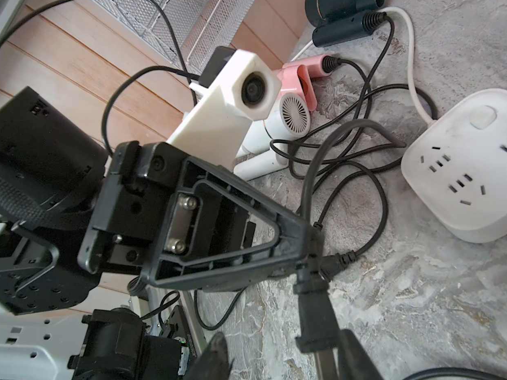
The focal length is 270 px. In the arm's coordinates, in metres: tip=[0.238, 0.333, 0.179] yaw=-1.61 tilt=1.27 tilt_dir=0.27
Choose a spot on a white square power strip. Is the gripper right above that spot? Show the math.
White square power strip: at (494, 162)
Where the gripper would land: (299, 350)
Offset right in the picture ≈ 0.081 m
Offset up in the picture ≈ 0.120 m
Picture right, in the arm's axes = (cos(yaw), sin(yaw)) = (cos(-1.61), sin(-1.61)) = (-0.039, -0.999)
Picture up, in the arm's axes = (-sin(yaw), cos(yaw)) = (0.999, -0.039)
Move = offset right × picture right + offset up × picture up = 0.081 × (-0.039, -0.999) + 0.120 × (0.999, -0.039) = (0.117, -0.086) m
Goal = tip + move = (0.238, 0.333) + (0.117, -0.086) = (0.355, 0.247) m
Length of the move = √(0.117² + (-0.086)²) = 0.145 m
Lined up (within 0.02 m)? 0.145 ≥ 0.02, so no
